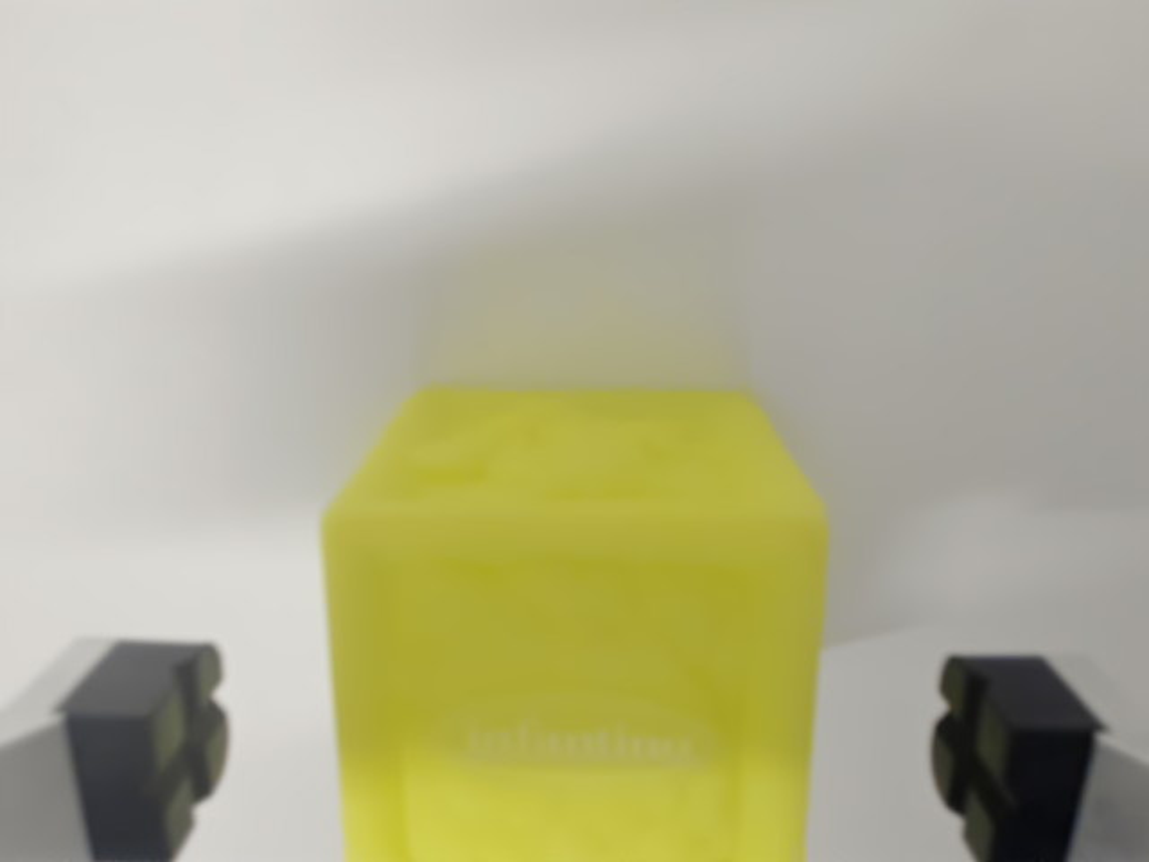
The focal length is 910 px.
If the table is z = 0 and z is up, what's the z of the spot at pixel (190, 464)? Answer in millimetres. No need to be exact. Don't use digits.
zero millimetres
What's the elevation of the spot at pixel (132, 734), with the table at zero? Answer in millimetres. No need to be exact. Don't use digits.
sixty-eight millimetres
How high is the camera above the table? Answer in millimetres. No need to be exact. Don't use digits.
one hundred forty-three millimetres
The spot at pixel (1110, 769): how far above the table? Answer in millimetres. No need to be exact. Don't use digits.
sixty-eight millimetres
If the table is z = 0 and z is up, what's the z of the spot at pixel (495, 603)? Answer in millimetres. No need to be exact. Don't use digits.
fifty-two millimetres
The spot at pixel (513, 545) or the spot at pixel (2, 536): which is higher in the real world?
the spot at pixel (513, 545)
